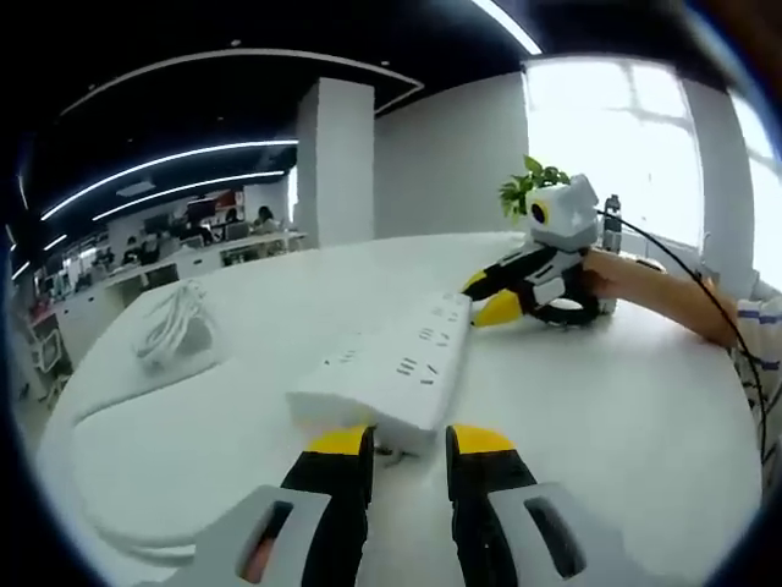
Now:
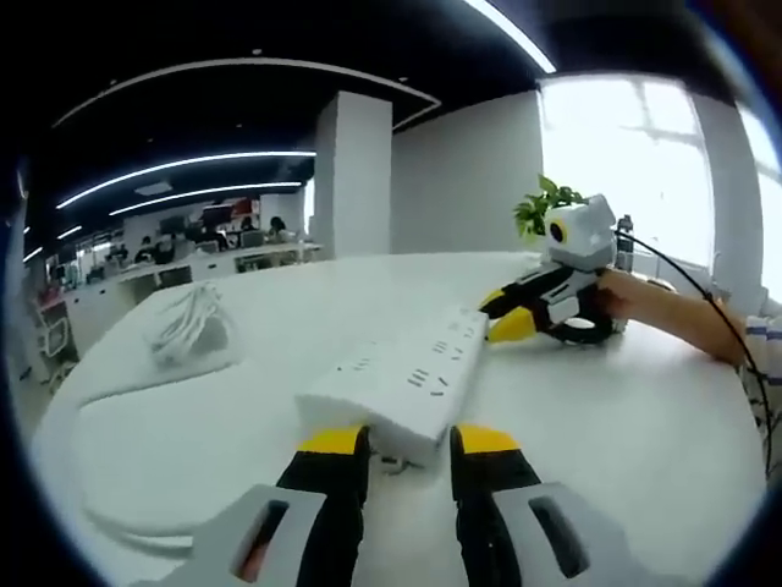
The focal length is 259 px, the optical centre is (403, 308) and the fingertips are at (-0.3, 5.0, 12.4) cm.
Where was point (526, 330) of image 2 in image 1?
[512, 313]
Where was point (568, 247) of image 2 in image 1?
[550, 228]
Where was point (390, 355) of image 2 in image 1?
[377, 345]
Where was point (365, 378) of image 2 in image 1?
[354, 370]
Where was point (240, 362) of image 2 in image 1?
[224, 361]
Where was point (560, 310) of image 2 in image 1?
[545, 291]
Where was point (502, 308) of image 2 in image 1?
[486, 291]
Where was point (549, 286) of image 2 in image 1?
[533, 267]
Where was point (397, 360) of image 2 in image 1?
[385, 349]
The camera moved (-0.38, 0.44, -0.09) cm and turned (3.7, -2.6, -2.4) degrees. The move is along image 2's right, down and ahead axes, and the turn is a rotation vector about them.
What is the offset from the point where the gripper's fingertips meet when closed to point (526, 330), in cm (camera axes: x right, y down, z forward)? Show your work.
In image 1: (512, 313)
Lens distortion: small
With the camera's turn undone = (512, 313) rotated by (-3.7, 2.6, 2.4) degrees = (526, 335)
Parallax in y = 335 − 330 = 5 px, too small to triangulate
Depth by eye ≈ 23.8 cm
Right of the camera ≈ 12.3 cm
Down from the camera ≈ 2.2 cm
Offset = (right, down, depth) − fingertips = (12.3, 2.2, 23.8) − (-0.3, 5.0, 12.4) = (12.6, -2.8, 11.4) cm
Would the fingertips close on that exact spot? no
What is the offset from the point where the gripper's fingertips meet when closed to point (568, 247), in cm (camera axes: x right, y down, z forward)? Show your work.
In image 1: (550, 228)
Lens distortion: too large to triangulate
Depth by eye ≈ 23.6 cm
Right of the camera ≈ 18.1 cm
Down from the camera ≈ -6.7 cm
Offset = (right, down, depth) − fingertips = (18.1, -6.7, 23.6) − (-0.3, 5.0, 12.4) = (18.4, -11.7, 11.2) cm
Would the fingertips close on that exact spot? no
